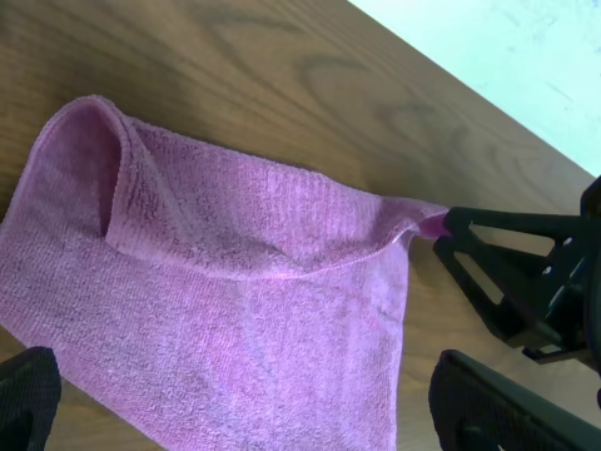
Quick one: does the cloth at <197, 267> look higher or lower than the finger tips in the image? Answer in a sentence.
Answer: The cloth at <197, 267> is higher in the image.
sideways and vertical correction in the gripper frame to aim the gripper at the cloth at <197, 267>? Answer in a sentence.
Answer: The gripper should go 2.3 centimeters left and 4.3 centimeters down.
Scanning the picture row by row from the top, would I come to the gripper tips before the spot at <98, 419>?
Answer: Yes.
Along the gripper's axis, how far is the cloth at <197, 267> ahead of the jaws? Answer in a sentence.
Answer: That'd be 11.5 centimeters.
